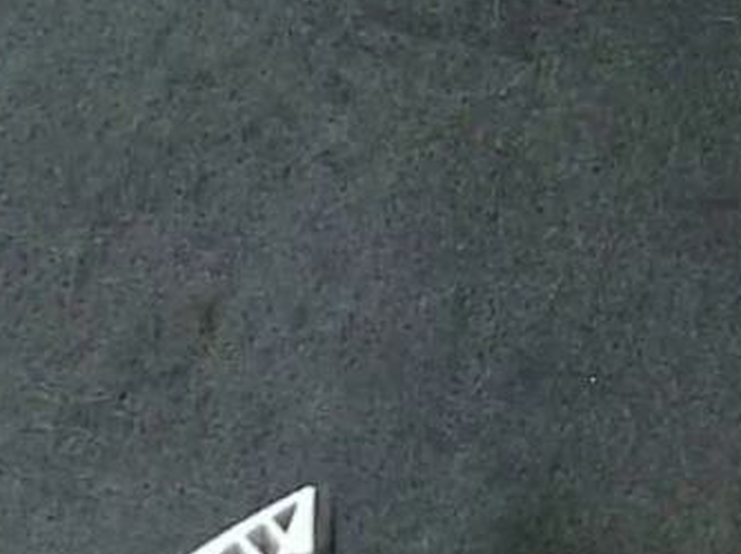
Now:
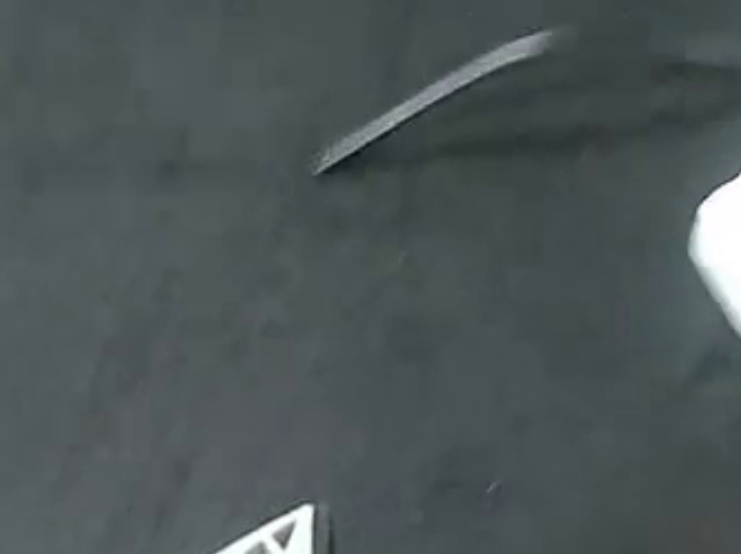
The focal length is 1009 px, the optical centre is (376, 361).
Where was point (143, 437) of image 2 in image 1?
[159, 269]
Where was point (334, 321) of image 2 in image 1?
[411, 153]
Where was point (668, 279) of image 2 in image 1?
out of view
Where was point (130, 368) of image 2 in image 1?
[150, 182]
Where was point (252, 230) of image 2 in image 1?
[319, 26]
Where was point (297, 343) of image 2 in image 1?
[360, 175]
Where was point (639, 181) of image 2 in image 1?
out of view
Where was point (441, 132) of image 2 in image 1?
out of view
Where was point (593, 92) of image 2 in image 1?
out of view
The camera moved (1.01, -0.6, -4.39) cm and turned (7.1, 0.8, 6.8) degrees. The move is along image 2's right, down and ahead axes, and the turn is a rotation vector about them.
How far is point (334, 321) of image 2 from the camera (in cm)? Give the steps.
In image 1: (411, 153)
Lens distortion: small
With the camera's turn undone = (411, 153) rotated by (-7.1, -0.8, -6.8) degrees = (379, 279)
Parallax in x = 379 - 334 = 45 px
Pixels from centre = 379 - 376 = 3 px
Depth = (focal length * move right - pixels from centre * move ahead) / parallax = (1009 * 1.01 - 3 * (-4.39)) / 45 = (1019.09 - (-13.17)) / 45 = 1032.26 / 45 = 22.9 cm
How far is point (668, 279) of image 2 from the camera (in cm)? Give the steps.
In image 1: out of view, so can't triangulate
Depth ~ 22.5 cm
